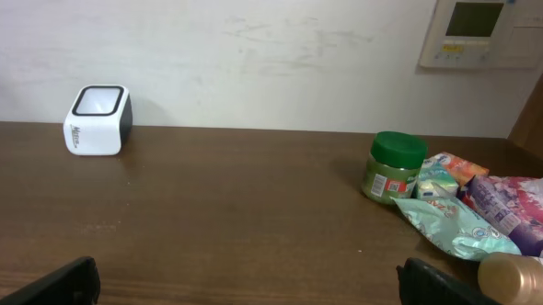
Between the gold-capped tube at (511,281) and the pink packet at (506,207), the closer to the fingers is the gold-capped tube.
Measured left/right from the fingertips, the green-lidded jar at (394,165) sits 18.7 cm right.
The off-center distance of the teal pouch at (441,225) from the gripper centerline is 22.2 cm right.
The forward distance from the fingertips along the tool axis to the green-lidded jar at (394,165) is 27.3 cm.
To be level with the teal pouch at (441,225), the gripper must still advance 20.8 cm.
